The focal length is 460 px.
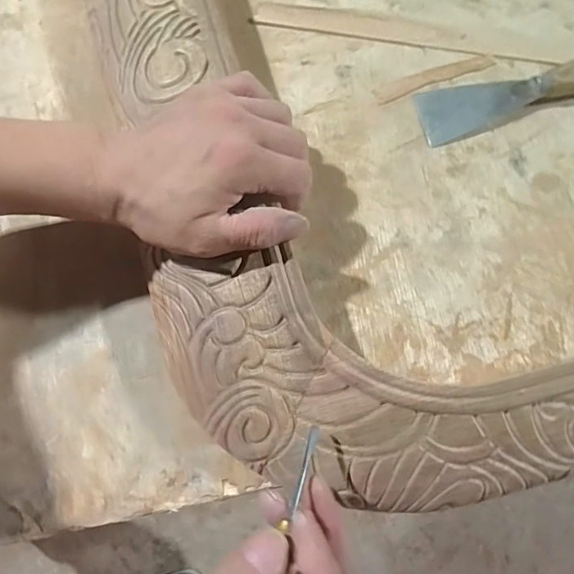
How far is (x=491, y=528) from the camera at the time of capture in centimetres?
106.2

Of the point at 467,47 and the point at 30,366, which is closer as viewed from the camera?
the point at 30,366

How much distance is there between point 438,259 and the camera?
33.2 centimetres

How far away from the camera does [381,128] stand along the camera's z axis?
1.199ft

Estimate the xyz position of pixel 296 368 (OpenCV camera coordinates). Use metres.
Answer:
(0.005, 0.049, 0.266)

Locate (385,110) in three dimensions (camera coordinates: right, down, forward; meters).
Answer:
(0.074, -0.133, 0.370)

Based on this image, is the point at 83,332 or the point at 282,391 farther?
the point at 83,332

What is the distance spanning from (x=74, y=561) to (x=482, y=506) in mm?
969

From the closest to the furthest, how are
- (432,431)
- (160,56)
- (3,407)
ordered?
(432,431) < (3,407) < (160,56)

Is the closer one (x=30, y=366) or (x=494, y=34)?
(x=30, y=366)

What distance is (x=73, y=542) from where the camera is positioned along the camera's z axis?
98.1 centimetres

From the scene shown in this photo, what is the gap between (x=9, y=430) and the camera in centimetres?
28.7

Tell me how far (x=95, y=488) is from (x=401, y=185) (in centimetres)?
29.9

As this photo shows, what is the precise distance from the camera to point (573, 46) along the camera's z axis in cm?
39.2

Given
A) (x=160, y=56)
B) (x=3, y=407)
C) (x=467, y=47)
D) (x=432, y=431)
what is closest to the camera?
(x=432, y=431)

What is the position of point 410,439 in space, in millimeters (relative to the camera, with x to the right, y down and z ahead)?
(70, 88, 258)

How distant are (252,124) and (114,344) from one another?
169 mm

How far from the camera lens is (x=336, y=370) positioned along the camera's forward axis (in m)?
0.263

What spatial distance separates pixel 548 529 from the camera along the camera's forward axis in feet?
3.498

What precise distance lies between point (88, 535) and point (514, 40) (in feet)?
3.822

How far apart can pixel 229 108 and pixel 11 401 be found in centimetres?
23.7

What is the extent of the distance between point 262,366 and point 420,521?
3.253 feet

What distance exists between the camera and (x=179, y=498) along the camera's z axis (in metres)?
0.277
